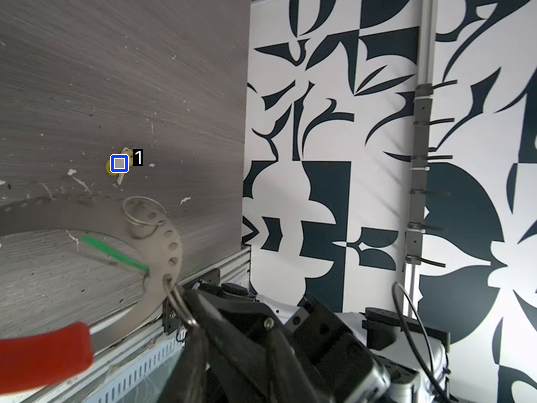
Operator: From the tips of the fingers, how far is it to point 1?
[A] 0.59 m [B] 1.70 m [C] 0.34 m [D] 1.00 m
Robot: C
